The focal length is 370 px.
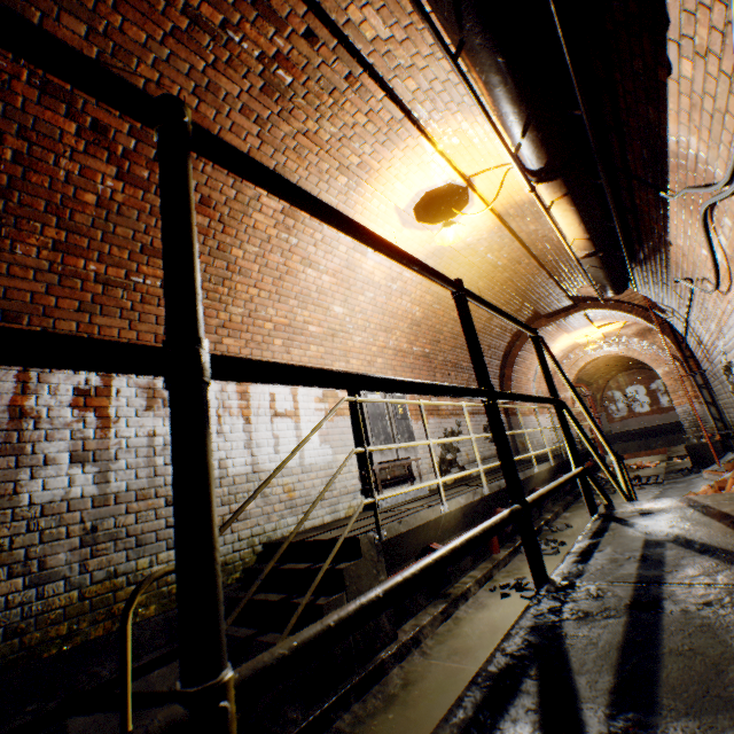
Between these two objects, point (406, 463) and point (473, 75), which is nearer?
point (473, 75)

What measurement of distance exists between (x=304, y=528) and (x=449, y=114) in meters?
4.83

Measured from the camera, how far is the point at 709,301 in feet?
15.0

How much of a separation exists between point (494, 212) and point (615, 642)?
224 inches

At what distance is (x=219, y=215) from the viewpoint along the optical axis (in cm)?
387

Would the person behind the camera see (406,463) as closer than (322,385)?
No

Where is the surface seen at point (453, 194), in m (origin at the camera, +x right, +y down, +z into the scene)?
(1.14, -2.27, 4.84)

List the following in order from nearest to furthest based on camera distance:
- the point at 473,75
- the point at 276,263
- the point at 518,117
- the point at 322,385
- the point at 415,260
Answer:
the point at 322,385, the point at 415,260, the point at 473,75, the point at 518,117, the point at 276,263

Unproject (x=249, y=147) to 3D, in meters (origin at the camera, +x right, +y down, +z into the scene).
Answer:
(-1.16, -2.16, 3.62)

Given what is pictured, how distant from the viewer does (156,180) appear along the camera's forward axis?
337cm

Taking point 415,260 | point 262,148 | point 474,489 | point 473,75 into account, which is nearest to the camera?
point 415,260

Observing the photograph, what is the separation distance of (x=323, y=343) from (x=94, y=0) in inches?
152

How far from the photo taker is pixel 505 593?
12.6ft

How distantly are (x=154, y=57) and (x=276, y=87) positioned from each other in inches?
36.2

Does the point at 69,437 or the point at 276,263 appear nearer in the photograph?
the point at 69,437

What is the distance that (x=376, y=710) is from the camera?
7.94 feet

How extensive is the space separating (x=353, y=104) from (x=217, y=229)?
184 cm

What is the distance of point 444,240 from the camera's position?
16.5ft

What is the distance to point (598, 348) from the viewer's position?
48.8 feet

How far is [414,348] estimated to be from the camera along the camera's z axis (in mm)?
7348

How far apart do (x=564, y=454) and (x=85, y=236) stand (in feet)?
33.6

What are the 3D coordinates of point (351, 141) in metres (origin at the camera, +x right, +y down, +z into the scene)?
(-0.16, -2.32, 3.78)

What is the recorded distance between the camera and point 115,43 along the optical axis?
8.73 ft
